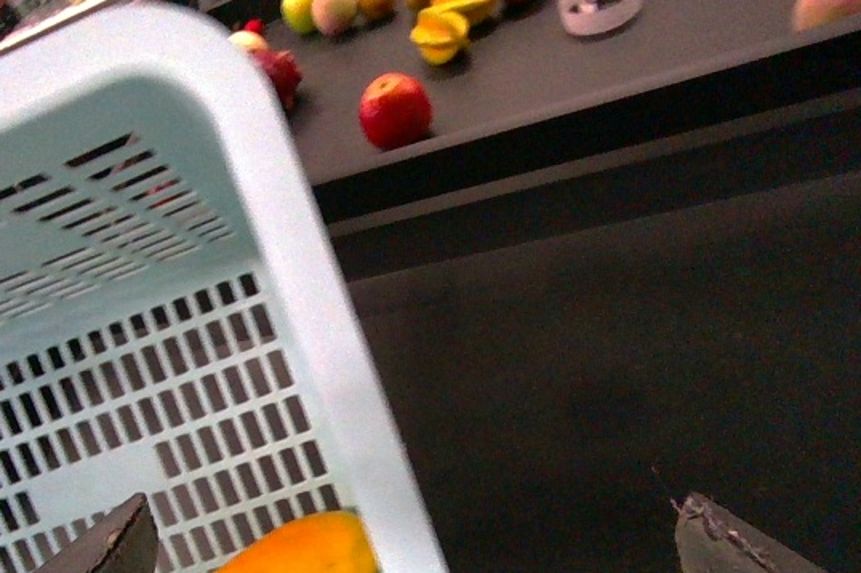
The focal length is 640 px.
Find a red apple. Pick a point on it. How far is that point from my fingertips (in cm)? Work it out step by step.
Where the fingertips would meet: pixel (398, 509), depth ~ 10.0 cm
Red apple: pixel (397, 114), depth ~ 79.9 cm
Forward = object depth - fingertip depth = 79.9 - 10.0 = 69.9 cm
Right of the fingertips ~ 5.4 cm
Down from the fingertips ~ -33.9 cm
Total distance = sqrt(forward**2 + right**2 + down**2) = sqrt(69.9**2 + 5.4**2 + (-33.9)**2) = 77.9 cm
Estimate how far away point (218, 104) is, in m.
0.156
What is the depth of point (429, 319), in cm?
63.4
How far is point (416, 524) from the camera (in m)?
0.165
